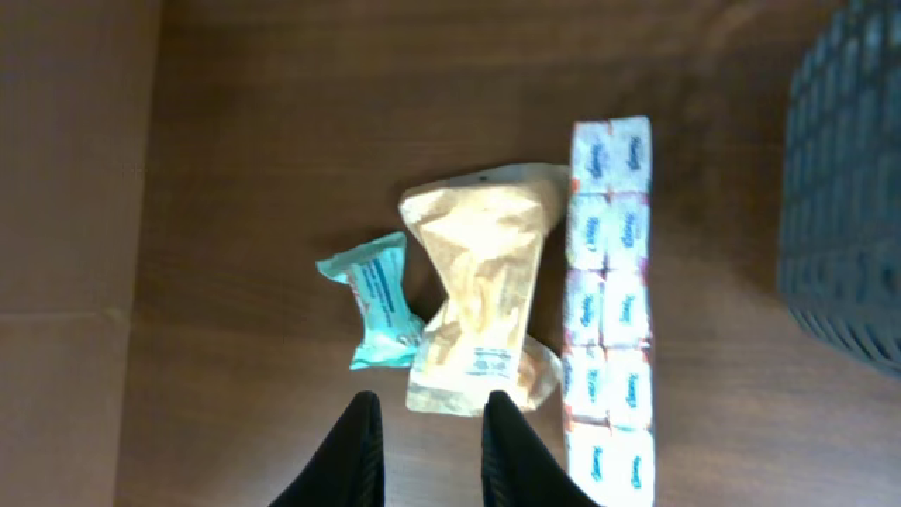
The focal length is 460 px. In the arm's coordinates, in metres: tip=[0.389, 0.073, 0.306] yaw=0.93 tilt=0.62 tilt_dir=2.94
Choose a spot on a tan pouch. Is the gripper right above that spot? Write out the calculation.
Tan pouch: at (483, 216)
Spot straight below the gripper: (557, 328)
Error right in the image ≈ -0.058 m
Error up in the image ≈ 0.094 m
Image right, in the arm's axes = (cos(yaw), sin(yaw)) = (cos(0.93), sin(0.93)) = (0.598, 0.802)
Image up, in the arm's axes = (-sin(yaw), cos(yaw)) = (-0.802, 0.598)
Move = error right × image right + error up × image up = -0.058 × (0.598, 0.802) + 0.094 × (-0.802, 0.598) = (-0.110, 0.010) m
Target = tip + move = (0.389, 0.073) + (-0.110, 0.010) = (0.279, 0.083) m
Distance to move = √((-0.110)² + 0.010²) = 0.110 m
Lined up (within 0.02 m)? 0.110 ≥ 0.02, so no
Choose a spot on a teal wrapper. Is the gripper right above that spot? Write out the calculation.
Teal wrapper: at (363, 268)
Spot straight below the gripper: (557, 328)
Error right in the image ≈ -0.162 m
Error up in the image ≈ 0.050 m
Image right, in the arm's axes = (cos(yaw), sin(yaw)) = (cos(0.93), sin(0.93)) = (0.598, 0.802)
Image up, in the arm's axes = (-sin(yaw), cos(yaw)) = (-0.802, 0.598)
Move = error right × image right + error up × image up = -0.162 × (0.598, 0.802) + 0.050 × (-0.802, 0.598) = (-0.137, -0.100) m
Target = tip + move = (0.389, 0.073) + (-0.137, -0.100) = (0.252, -0.027) m
Distance to move = √((-0.137)² + (-0.100)²) = 0.170 m
Lined up (within 0.02 m)? 0.170 ≥ 0.02, so no
